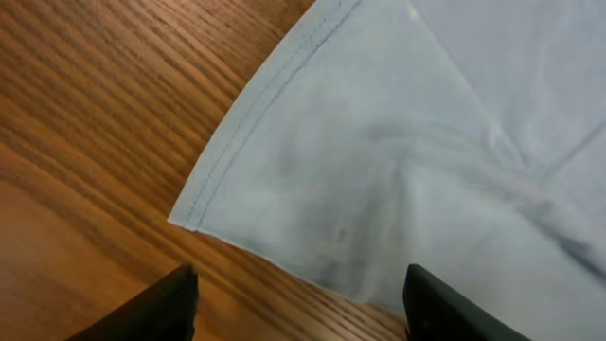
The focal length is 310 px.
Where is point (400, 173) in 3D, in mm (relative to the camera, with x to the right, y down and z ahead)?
(53, 2, 170)

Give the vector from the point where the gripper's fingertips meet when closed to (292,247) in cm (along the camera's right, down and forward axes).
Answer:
(-0.6, 1.0, 8.0)

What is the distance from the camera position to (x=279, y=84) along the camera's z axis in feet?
0.492

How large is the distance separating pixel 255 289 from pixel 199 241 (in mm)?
44

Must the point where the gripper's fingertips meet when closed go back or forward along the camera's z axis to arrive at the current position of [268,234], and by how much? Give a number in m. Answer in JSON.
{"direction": "forward", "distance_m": 0.076}

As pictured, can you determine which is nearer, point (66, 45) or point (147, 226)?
point (66, 45)

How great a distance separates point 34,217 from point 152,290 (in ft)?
0.422

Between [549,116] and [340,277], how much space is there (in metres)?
0.150

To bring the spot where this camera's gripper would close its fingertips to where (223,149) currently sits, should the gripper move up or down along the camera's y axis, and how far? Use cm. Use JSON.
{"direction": "up", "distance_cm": 4.5}

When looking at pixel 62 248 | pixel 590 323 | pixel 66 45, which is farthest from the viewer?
pixel 590 323

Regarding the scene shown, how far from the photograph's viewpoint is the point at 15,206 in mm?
153

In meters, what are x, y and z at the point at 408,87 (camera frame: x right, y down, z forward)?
(0.054, -0.043, 0.157)

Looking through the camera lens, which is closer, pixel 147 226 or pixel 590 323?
pixel 147 226

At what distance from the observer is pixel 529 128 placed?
0.171 m

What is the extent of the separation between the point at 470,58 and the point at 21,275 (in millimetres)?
263

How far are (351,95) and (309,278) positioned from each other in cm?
10.7

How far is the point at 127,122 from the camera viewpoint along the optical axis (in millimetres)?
147

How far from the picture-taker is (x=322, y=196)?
16.9 cm

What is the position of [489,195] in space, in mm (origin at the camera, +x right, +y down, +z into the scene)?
(110, 14, 180)

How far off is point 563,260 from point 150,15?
27.9cm

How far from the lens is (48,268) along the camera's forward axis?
0.536ft

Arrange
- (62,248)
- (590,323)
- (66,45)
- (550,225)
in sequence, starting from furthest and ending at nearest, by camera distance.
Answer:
(590,323)
(550,225)
(62,248)
(66,45)

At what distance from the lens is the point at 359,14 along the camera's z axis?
14.5 centimetres

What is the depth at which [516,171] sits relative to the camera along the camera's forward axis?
0.584 feet

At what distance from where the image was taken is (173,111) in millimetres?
148

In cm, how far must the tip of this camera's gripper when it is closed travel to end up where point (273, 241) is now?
7.9
